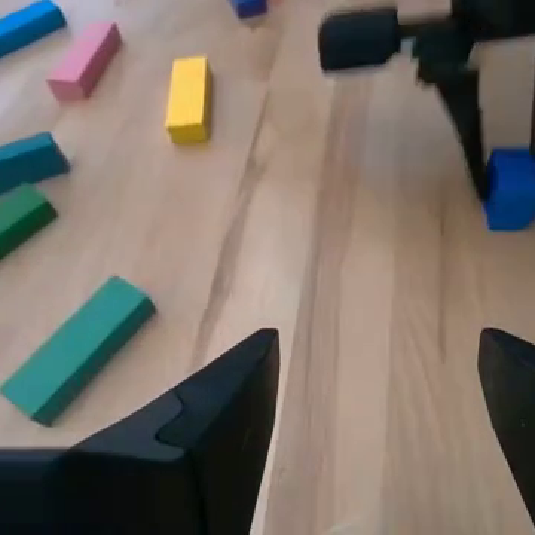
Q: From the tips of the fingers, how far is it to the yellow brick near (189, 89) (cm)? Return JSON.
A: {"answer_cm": 28}
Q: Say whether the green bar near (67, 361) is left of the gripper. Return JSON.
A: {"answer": true}
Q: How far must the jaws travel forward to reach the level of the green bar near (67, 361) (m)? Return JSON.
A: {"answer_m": 0.09}
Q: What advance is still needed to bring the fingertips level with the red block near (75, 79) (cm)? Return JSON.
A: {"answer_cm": 27}
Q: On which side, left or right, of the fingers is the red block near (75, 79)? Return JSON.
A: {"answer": "left"}
